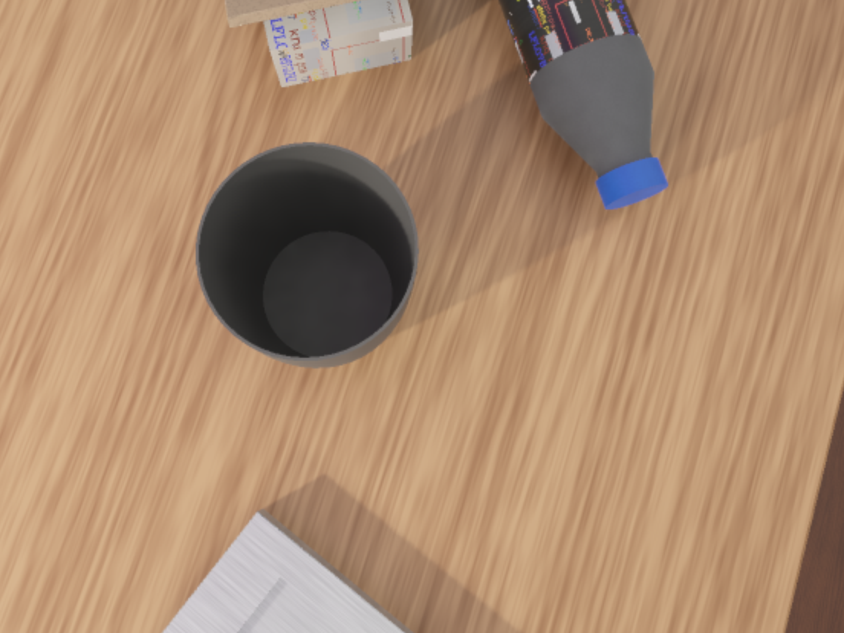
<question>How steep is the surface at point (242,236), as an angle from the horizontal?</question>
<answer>85 deg</answer>
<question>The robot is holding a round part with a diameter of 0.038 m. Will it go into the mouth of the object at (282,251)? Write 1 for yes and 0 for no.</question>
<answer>1</answer>
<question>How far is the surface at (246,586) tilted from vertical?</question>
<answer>90 deg</answer>
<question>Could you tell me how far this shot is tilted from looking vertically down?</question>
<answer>8 deg</answer>
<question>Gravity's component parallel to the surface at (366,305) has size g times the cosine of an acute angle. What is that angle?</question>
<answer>90 deg</answer>
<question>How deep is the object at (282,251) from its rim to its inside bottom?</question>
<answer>0.105 m</answer>
